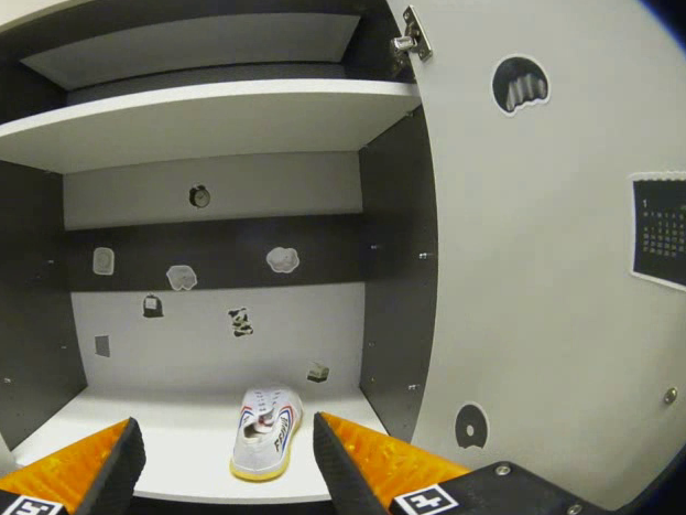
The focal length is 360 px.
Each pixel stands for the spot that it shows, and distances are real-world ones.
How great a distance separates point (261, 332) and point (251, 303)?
46 mm

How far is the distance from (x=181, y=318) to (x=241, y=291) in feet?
0.293

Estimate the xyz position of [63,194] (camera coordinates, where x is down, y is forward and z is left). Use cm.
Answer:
(-10.1, 35.1, 36.4)

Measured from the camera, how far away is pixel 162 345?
15.85 inches

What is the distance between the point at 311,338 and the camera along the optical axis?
1.506 ft

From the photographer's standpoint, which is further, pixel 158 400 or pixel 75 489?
pixel 158 400

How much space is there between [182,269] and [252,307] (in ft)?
0.347

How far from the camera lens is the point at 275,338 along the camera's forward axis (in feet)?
1.465

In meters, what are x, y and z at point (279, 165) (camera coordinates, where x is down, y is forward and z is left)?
(-0.131, 0.425, 0.075)

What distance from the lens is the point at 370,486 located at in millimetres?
89

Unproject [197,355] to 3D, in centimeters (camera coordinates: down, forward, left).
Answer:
(15.0, 41.8, 18.5)

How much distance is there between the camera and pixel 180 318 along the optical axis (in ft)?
1.337

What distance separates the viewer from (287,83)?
0.217 metres

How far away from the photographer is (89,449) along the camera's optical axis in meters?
0.084

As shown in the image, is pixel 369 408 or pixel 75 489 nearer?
pixel 75 489

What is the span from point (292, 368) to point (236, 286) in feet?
0.499

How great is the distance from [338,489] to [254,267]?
0.355 m

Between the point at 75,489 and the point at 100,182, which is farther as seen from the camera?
the point at 100,182

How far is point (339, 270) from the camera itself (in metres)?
0.460

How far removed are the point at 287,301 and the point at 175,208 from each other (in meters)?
0.197

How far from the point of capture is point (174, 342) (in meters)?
0.407
